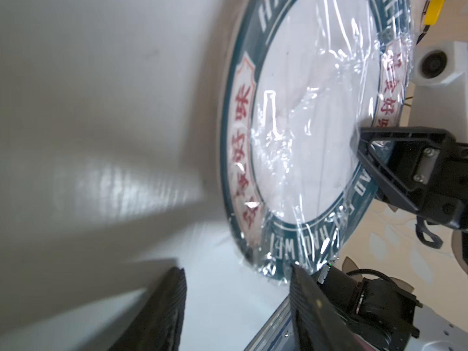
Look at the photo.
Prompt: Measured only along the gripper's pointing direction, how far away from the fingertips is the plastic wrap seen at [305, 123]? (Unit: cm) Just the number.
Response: 5.0

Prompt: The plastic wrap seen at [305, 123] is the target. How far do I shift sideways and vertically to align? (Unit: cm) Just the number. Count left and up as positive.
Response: -3.6, 5.0

